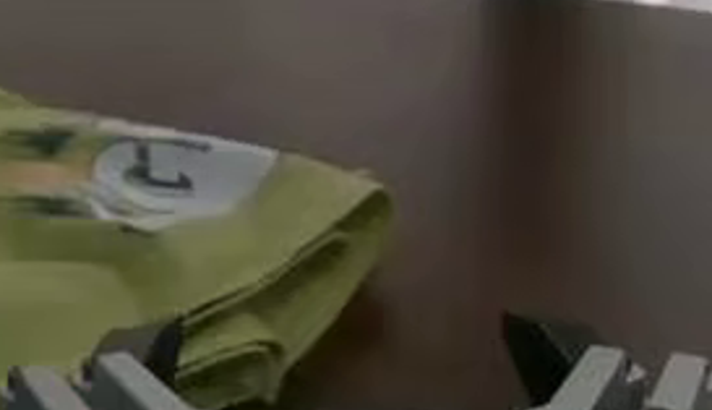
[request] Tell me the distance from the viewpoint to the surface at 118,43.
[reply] 55.3 cm.
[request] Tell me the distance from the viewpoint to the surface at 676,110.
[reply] 48.2 cm.
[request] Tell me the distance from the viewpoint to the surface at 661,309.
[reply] 33.3 cm.
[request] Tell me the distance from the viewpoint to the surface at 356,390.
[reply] 29.4 cm.
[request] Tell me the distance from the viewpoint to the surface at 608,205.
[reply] 39.6 cm.
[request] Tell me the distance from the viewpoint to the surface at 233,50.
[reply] 54.7 cm.
